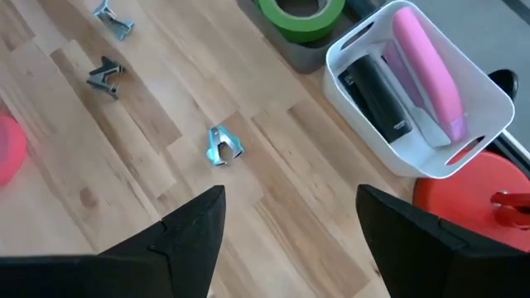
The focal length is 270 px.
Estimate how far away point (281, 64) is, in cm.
39.8
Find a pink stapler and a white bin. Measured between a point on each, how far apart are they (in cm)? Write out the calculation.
Pink stapler: pixel (440, 103), depth ≈ 31.8 cm
White bin: pixel (486, 112), depth ≈ 31.9 cm
Gap across the image ≈ 5.7 cm
Depth gap = 31.9 − 31.8 = 0.1 cm
Straight-line distance = √(gap across the image² + depth gap²) = √(5.7² + 0.1²) = 5.7 cm
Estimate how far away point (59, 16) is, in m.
0.415
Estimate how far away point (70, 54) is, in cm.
40.3
